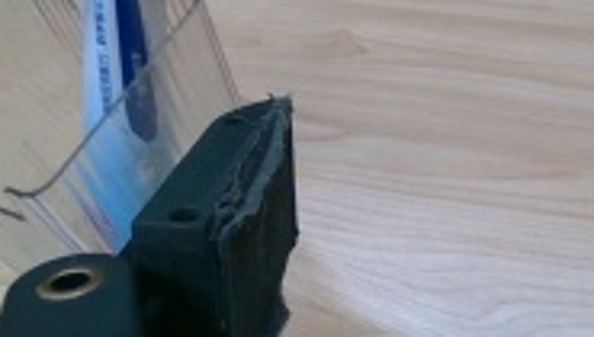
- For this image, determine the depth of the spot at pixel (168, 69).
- 24.5 cm
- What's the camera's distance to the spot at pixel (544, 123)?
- 31.6 cm
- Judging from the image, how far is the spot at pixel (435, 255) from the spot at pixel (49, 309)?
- 23.5 cm
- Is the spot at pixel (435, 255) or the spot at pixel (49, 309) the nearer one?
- the spot at pixel (49, 309)
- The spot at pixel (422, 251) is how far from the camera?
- 29.1 cm
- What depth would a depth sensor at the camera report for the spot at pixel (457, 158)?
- 31.9 cm
